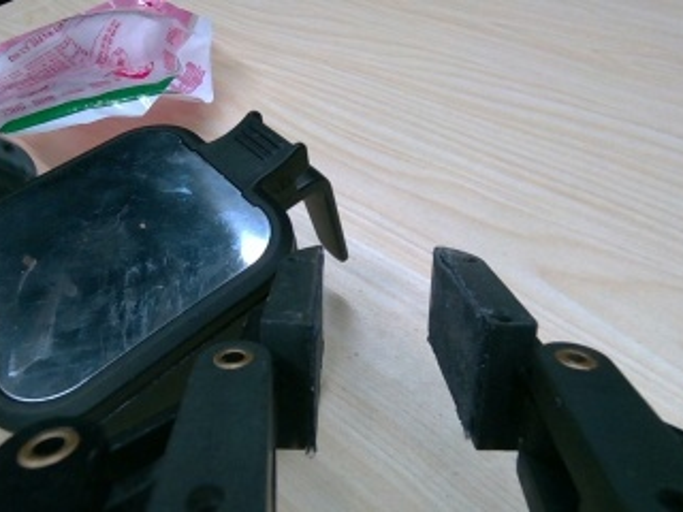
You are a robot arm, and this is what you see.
which nearer the spot at pixel (494, 434) or the spot at pixel (199, 304)	The spot at pixel (494, 434).
which nearer the spot at pixel (662, 212) or the spot at pixel (519, 363)	The spot at pixel (519, 363).
which nearer the spot at pixel (645, 378) or the spot at pixel (131, 33)	The spot at pixel (645, 378).
the spot at pixel (282, 432) camera distance	77 mm.
point-to-point distance the spot at pixel (199, 304)–the spot at pixel (519, 363)	65 mm.
3D dist the spot at pixel (282, 432) to the spot at pixel (494, 434)	35 mm.
